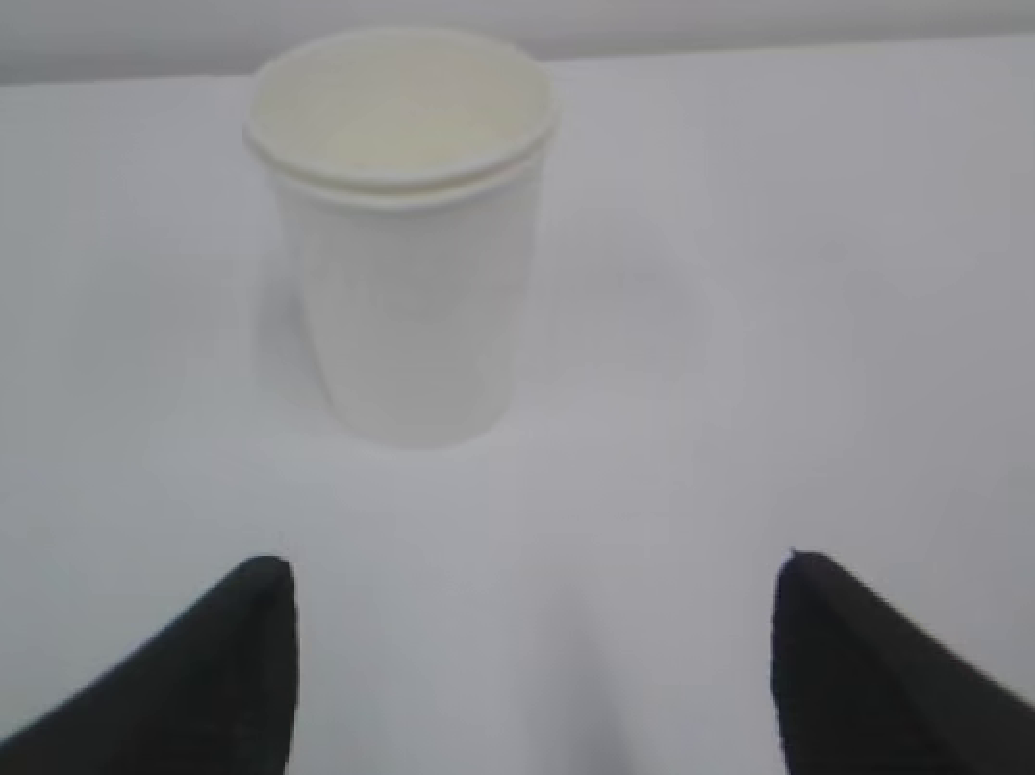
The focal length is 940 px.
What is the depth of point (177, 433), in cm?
26.1
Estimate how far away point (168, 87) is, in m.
0.421
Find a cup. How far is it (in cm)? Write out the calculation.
Position in the image: (401, 139)
Opposite edges: (351, 425), (417, 30)
Size in pixels = sqrt((417 - 351)^2 + (425 - 30)^2) = 400 px
Physical size ≈ 10.5 cm
Depth = focal length * physical size / size in pixels = 940 * 10.5 / 400 = 24.7 cm
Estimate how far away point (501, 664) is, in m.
0.209
